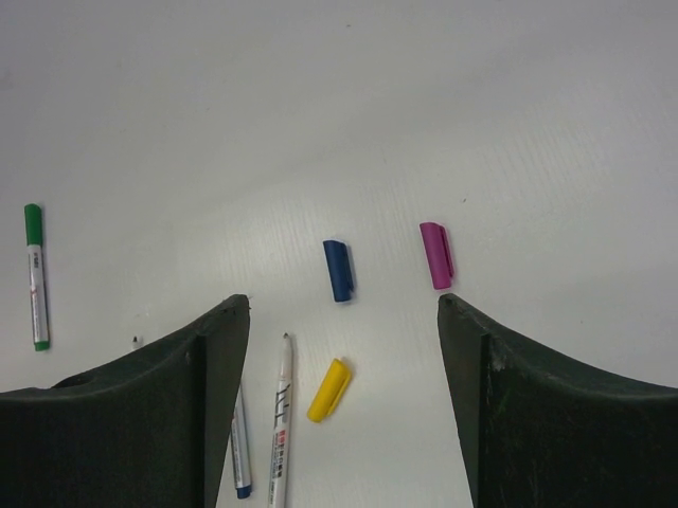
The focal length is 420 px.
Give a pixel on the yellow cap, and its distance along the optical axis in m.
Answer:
[329, 389], 0.263 m

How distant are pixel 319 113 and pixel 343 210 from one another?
3.06 inches

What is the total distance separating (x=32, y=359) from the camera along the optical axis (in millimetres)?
374

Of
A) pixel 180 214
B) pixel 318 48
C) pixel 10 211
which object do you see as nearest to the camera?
pixel 318 48

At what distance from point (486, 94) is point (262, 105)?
0.551 feet

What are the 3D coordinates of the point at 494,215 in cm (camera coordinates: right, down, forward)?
(9.0, -2.7, 25.2)

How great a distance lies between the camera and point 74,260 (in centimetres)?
37.4

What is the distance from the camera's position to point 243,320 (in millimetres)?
140

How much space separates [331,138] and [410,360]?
0.164m

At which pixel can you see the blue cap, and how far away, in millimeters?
(339, 270), 274 millimeters

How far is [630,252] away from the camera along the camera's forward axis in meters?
0.224

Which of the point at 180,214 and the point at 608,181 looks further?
the point at 180,214

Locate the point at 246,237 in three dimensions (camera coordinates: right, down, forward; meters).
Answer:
(-0.075, -0.016, 0.312)

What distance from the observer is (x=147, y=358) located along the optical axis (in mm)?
89

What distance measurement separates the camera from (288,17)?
0.329m

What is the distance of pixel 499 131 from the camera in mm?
258

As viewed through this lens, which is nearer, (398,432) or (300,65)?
(398,432)

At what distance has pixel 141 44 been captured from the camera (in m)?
0.385

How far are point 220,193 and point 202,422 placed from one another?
0.828 ft

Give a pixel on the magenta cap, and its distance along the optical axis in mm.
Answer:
(435, 255), 252 mm
